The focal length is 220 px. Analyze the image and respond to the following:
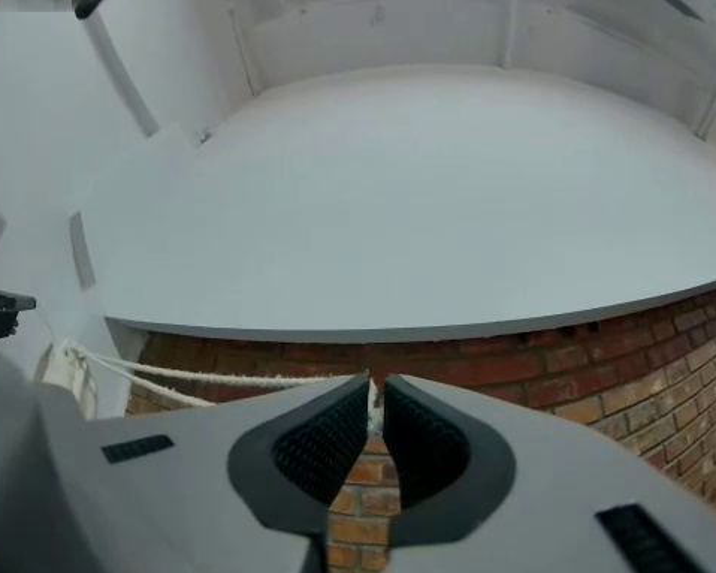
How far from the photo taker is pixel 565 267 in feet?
0.941

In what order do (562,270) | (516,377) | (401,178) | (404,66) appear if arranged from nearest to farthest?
(562,270)
(516,377)
(401,178)
(404,66)

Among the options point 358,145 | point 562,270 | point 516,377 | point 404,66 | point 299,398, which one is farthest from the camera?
point 404,66

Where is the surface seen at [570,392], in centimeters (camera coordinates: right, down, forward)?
(40.1, 21.9, 31.0)

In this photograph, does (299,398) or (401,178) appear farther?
(401,178)

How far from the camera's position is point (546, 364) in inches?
13.72

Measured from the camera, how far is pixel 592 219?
31.1 cm

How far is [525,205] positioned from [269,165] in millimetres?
672

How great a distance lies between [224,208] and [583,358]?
911 millimetres

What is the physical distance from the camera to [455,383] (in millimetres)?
382

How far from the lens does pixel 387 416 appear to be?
10.5 cm

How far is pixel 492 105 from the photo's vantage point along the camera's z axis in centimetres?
59.2

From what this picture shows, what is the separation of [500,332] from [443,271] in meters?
0.133

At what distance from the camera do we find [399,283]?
0.340m

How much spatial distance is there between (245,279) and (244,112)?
1199 mm

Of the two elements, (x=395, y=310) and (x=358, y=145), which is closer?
(x=395, y=310)

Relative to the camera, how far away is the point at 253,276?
1.336 feet

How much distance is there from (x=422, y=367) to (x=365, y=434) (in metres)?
0.331

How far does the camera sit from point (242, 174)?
609 millimetres

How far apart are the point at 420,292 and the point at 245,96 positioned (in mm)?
1662

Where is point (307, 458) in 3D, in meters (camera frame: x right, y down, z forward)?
(-0.020, 0.064, 0.074)

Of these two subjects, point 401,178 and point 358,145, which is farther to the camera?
point 358,145

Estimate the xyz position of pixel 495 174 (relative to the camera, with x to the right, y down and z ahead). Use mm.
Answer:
(305, -250, 413)
